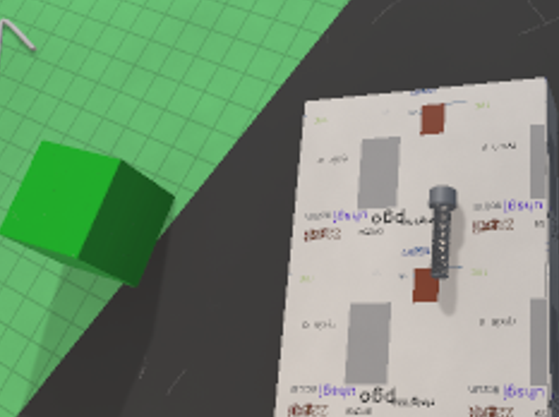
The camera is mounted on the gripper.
- depth of the block located at column 87, row 212: 45.7 centimeters
- the book located at column 413, row 331 camera depth: 38.3 centimeters
- deeper object, the spot at pixel column 207, row 389 vs the spot at pixel column 147, row 58: the spot at pixel column 147, row 58
- the bolt located at column 440, row 228 range from camera: 38.4 centimeters
- estimated 3D distance, the book located at column 413, row 331 to the block located at column 87, row 212: 17.6 centimeters
- spatial distance the bolt located at column 440, row 228 to the spot at pixel column 459, row 238: 1.1 centimeters
- depth to the spot at pixel column 32, row 63: 58.9 centimeters
- more remote of the spot at pixel column 459, row 238 and the spot at pixel column 329, row 8: the spot at pixel column 329, row 8
